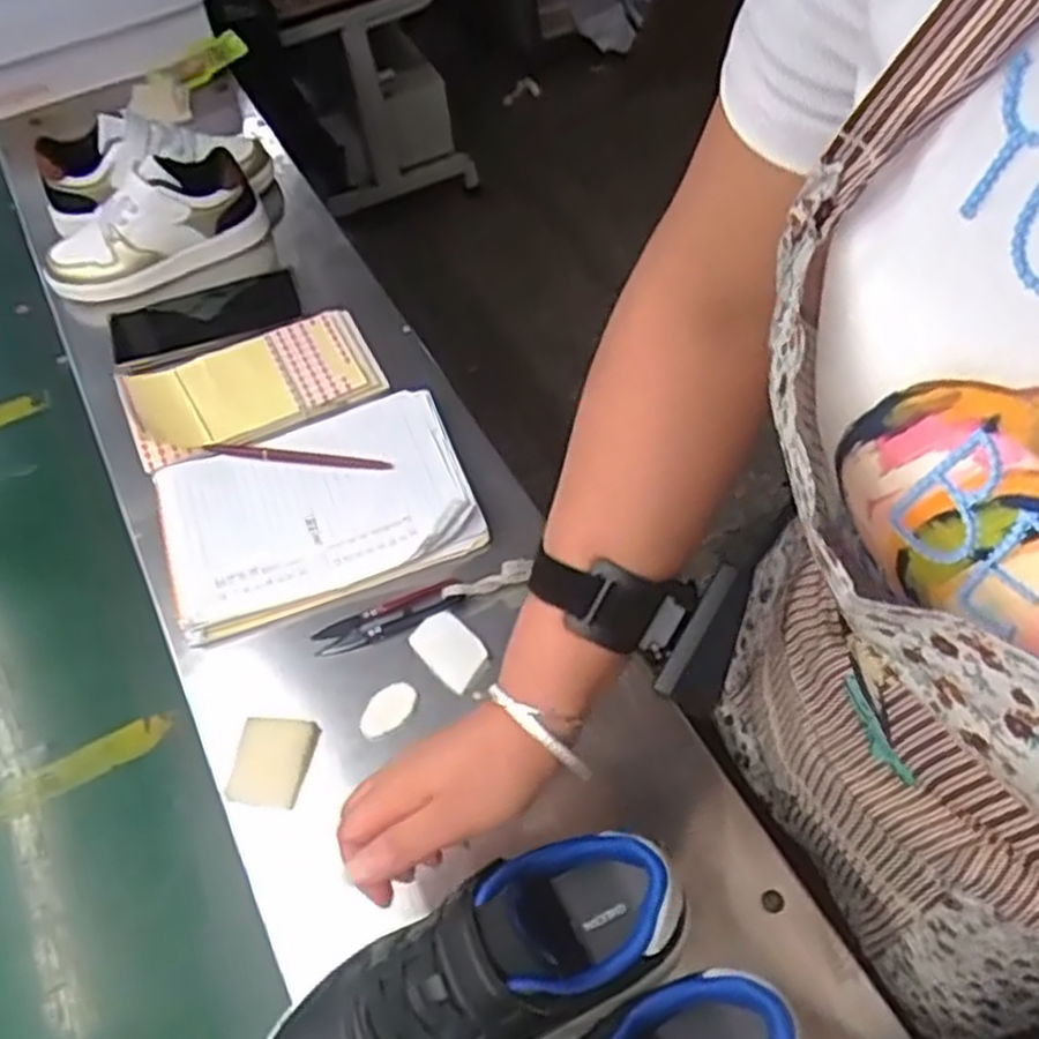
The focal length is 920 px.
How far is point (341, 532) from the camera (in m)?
0.641
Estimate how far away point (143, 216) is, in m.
0.777
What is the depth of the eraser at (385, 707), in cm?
57.0
